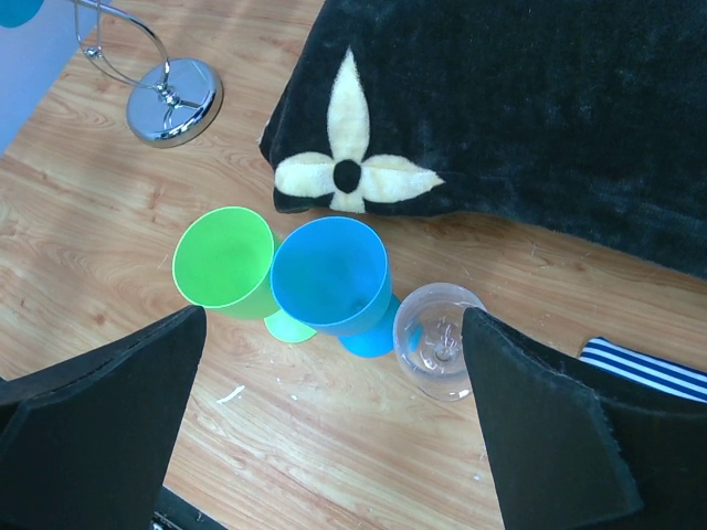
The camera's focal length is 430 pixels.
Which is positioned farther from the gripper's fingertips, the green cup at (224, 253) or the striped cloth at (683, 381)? striped cloth
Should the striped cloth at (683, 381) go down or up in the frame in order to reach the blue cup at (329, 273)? up
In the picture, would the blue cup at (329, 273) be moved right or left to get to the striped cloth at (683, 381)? right
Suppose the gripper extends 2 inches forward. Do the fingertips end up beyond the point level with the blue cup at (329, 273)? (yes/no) No
